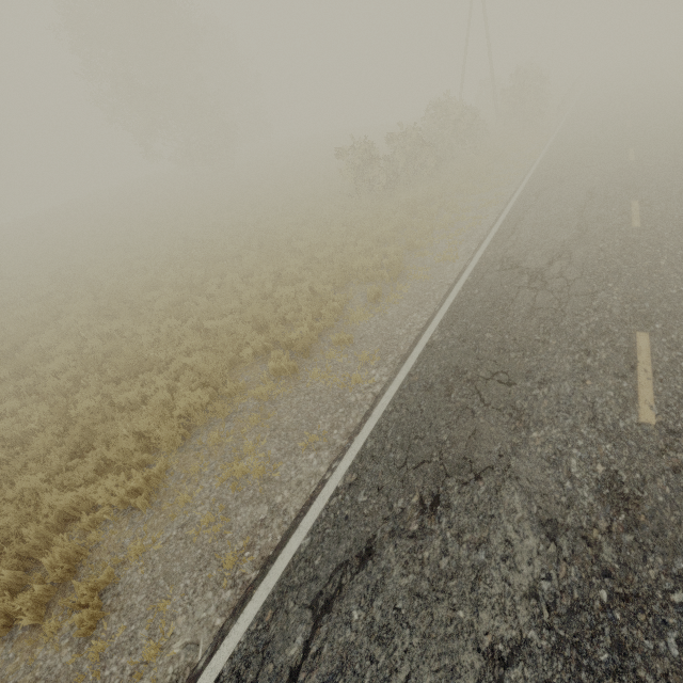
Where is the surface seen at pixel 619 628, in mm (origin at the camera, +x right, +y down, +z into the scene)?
(2593, 2673, 3186)

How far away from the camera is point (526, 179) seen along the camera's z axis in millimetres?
14984

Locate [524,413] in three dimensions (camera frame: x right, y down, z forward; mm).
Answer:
(2826, 1112, 5273)

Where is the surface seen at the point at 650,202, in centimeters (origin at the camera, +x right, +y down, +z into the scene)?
(950, -428, 1050)

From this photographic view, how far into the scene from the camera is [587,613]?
3.31 meters

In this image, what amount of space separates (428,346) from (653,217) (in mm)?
8297

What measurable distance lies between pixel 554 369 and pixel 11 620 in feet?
28.5

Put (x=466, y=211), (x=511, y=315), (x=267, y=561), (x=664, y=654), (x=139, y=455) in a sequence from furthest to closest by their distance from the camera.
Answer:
(x=466, y=211)
(x=511, y=315)
(x=139, y=455)
(x=267, y=561)
(x=664, y=654)

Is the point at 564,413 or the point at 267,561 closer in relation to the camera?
the point at 267,561

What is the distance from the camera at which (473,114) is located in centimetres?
1992

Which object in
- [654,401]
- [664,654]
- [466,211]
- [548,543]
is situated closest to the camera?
[664,654]

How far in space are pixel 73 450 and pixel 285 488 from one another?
4.75m

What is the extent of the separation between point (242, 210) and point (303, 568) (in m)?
20.4

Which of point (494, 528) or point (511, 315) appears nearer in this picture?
point (494, 528)

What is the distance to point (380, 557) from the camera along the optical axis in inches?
161

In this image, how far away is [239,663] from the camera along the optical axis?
11.7 feet

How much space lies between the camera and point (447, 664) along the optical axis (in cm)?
322

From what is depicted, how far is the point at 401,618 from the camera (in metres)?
3.57

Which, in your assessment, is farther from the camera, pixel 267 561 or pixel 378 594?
pixel 267 561

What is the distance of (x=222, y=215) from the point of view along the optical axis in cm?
1948

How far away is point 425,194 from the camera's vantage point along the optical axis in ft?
50.2
